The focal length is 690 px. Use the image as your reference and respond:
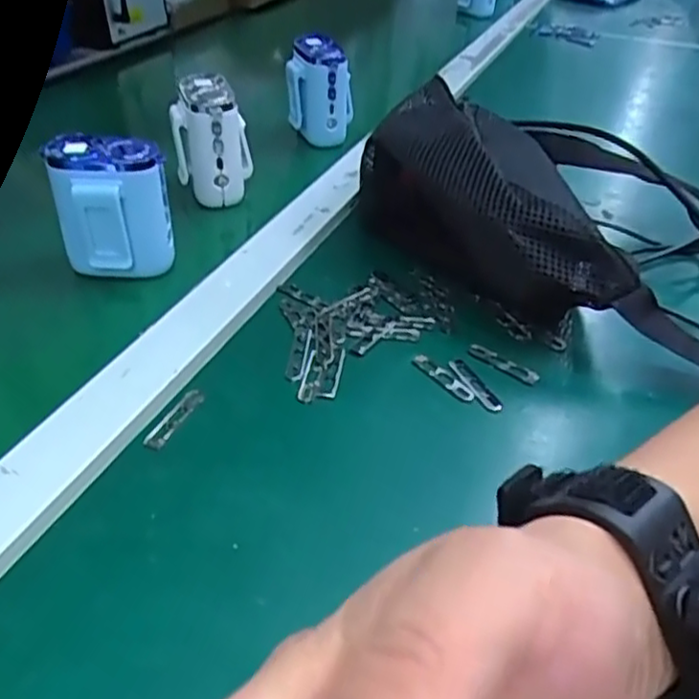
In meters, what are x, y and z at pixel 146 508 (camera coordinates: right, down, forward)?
(-0.090, 0.070, 0.304)

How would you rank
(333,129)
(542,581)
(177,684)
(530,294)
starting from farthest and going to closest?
(333,129) > (530,294) > (177,684) > (542,581)

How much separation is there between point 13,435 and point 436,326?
73.9cm

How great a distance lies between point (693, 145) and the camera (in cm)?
77.9

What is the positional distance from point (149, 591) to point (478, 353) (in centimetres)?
21.8

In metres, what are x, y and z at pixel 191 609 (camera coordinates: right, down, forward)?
(-0.061, 0.101, 0.266)

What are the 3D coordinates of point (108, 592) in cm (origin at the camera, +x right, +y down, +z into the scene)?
(-9.4, 9.5, 26.9)

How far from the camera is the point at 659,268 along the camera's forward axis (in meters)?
0.48

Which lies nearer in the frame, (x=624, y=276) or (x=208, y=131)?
(x=624, y=276)

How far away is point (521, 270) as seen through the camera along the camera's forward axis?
0.39 metres

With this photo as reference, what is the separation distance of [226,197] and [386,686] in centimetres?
48.1

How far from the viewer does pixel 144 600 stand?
0.27 m

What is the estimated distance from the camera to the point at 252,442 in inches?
13.53

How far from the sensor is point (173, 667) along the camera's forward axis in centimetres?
24.7

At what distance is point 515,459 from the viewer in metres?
0.33

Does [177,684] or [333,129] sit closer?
[177,684]

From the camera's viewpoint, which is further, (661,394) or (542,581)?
(661,394)

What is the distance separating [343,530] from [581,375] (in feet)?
0.58

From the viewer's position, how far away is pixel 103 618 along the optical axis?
25.9cm

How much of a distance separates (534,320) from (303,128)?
339mm

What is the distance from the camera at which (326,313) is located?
0.42 metres

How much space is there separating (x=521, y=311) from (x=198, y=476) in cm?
21.2

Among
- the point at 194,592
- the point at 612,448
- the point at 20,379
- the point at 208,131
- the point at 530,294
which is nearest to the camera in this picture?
the point at 194,592
